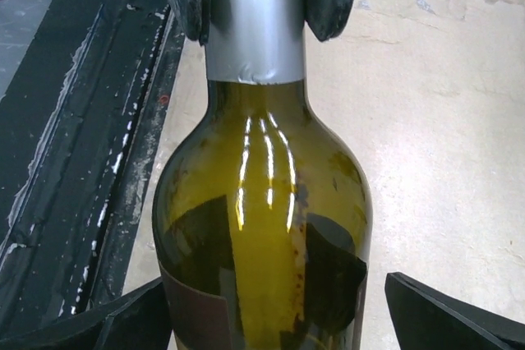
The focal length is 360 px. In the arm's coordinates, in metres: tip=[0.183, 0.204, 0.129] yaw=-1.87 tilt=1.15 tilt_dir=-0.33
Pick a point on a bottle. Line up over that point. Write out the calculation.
Bottle: at (263, 200)
Spot straight below the gripper: (282, 281)
Error right in the image ~ -0.009 m
Error up in the image ~ 0.010 m
Image right, in the arm's axes = (cos(yaw), sin(yaw)) = (cos(-1.87), sin(-1.87)) = (-0.295, -0.956)
Image up, in the arm's axes = (-sin(yaw), cos(yaw)) = (0.956, -0.295)
Move = error right * image right + error up * image up = -0.009 * (-0.295, -0.956) + 0.010 * (0.956, -0.295) = (0.012, 0.006) m
Goal = tip + move = (0.183, 0.204) + (0.012, 0.006) = (0.195, 0.210) m
Distance to move = sqrt(0.012**2 + 0.006**2) = 0.013 m
Already lined up (within 0.02 m)? 0.013 < 0.02, so yes
